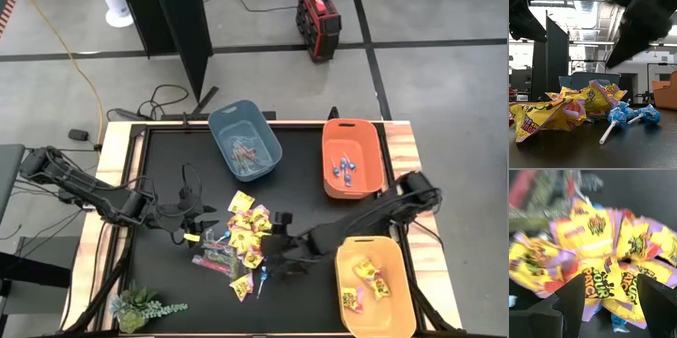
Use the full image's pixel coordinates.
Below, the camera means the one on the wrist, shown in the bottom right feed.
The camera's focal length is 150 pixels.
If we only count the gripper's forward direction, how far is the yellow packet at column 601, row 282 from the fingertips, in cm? 3.3
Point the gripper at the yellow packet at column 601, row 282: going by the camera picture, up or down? down
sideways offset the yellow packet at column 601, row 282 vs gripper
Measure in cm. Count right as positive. -0.6
